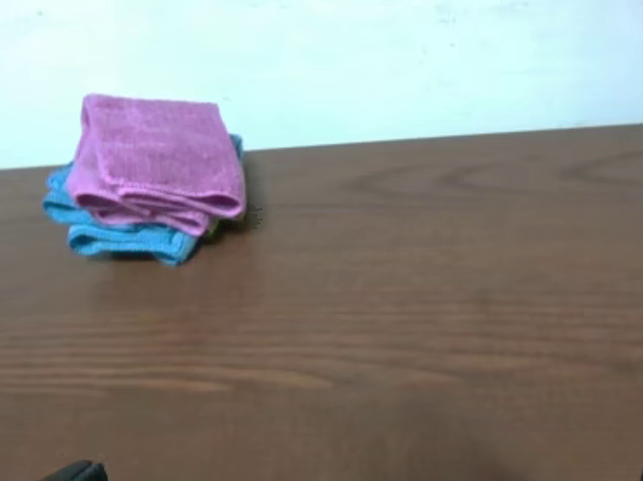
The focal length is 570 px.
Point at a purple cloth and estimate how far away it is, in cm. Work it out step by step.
Pixel: (159, 165)
Edges: (75, 159), (241, 172)
Span in the image = sqrt((241 - 75)**2 + (172 - 159)**2) = 167 px
True span ~ 12.1 cm
Depth = focal length * true span / span in the image = 570 * 12.1 / 167 = 41.3 cm
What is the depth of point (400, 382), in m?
0.326
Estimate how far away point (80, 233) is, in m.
0.423
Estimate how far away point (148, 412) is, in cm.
32.3
